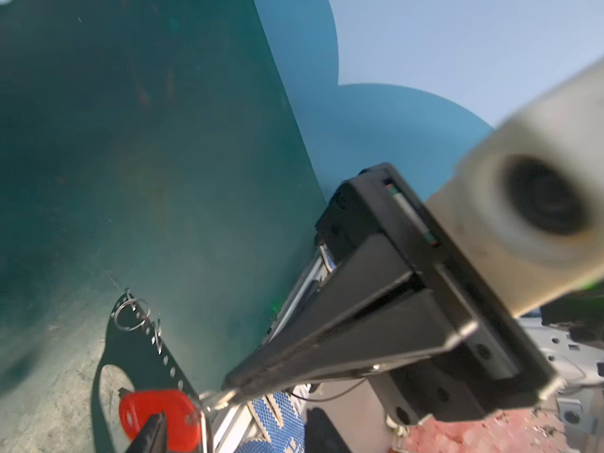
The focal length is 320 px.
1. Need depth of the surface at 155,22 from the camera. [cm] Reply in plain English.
About 35.6cm.
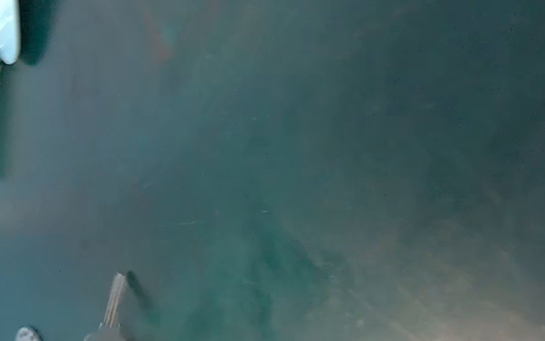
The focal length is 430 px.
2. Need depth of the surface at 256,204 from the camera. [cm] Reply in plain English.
About 20.3cm.
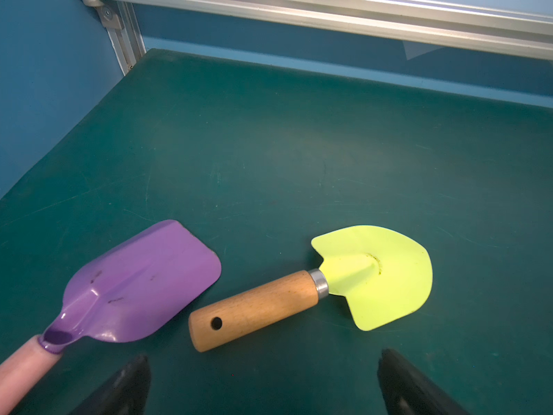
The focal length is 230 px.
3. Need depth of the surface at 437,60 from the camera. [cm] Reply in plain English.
About 35.1cm.
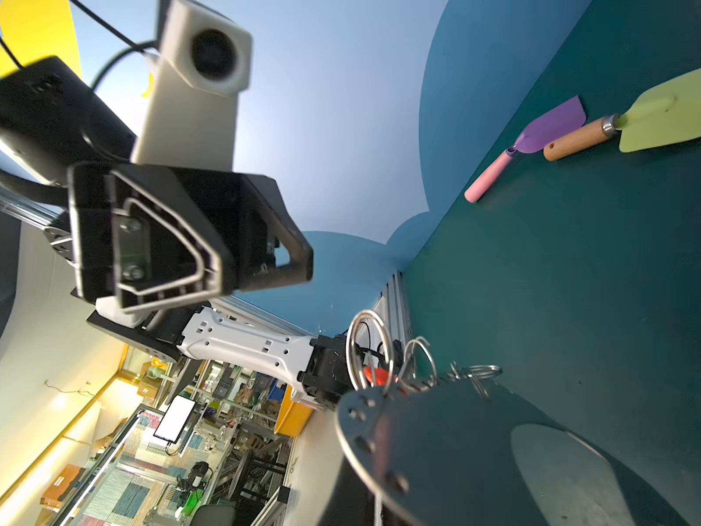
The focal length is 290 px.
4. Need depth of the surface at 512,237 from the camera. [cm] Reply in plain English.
About 37.6cm.
